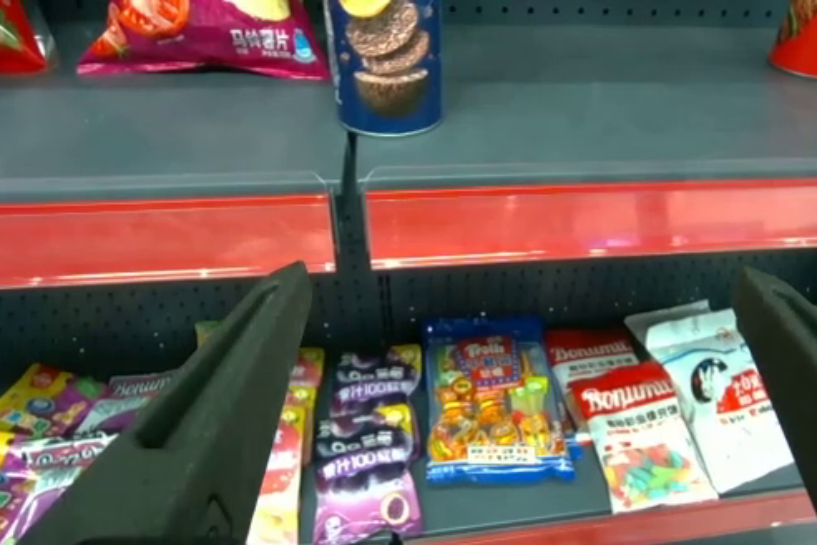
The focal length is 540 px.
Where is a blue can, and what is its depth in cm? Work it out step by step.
Location: (389, 60)
Edge pixels: (332, 68), (442, 68)
Span in pixels = 442 - 332 = 110 px
Physical span ≈ 6.2 cm
Depth = focal length · physical span / span in pixels = 540 · 6.2 / 110 = 30.4 cm
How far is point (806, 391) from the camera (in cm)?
10.0
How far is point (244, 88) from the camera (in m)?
0.371
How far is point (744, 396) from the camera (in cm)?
66.1
